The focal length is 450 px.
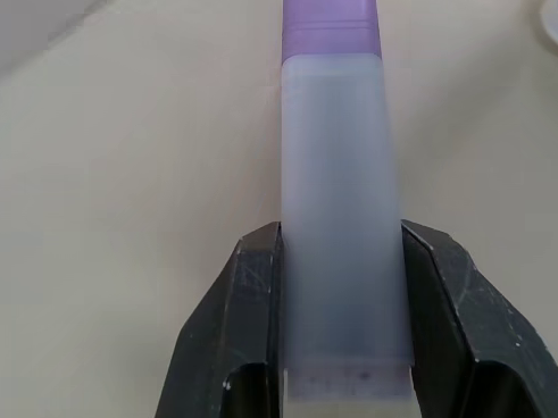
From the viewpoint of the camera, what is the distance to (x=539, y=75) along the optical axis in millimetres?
129

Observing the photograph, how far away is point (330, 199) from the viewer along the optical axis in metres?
0.09

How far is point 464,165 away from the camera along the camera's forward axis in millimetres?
120

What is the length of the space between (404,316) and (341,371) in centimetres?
1.5

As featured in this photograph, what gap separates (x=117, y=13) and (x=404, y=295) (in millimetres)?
152

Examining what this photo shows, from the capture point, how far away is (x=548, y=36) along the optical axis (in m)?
0.13

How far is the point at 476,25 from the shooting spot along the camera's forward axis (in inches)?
5.49

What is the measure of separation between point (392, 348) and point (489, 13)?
0.390 ft

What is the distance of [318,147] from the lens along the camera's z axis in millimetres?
93

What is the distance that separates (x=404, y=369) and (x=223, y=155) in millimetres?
81

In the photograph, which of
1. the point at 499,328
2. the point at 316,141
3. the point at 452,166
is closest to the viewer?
the point at 499,328

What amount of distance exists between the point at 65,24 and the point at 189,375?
0.16 m

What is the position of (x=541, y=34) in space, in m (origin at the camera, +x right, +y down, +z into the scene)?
(0.081, -0.054, 0.134)

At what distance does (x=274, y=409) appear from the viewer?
6.3 centimetres

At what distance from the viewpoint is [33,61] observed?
167mm

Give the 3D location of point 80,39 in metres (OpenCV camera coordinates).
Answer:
(-0.073, -0.063, 0.168)

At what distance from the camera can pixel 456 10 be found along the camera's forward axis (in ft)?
0.47

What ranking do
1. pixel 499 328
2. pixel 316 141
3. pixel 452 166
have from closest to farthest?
pixel 499 328
pixel 316 141
pixel 452 166

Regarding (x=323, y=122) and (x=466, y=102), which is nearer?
(x=323, y=122)

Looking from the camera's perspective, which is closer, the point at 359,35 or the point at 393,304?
the point at 393,304

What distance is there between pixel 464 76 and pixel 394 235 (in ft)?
0.25

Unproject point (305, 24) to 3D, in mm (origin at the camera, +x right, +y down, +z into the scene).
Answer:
(6, -43, 104)
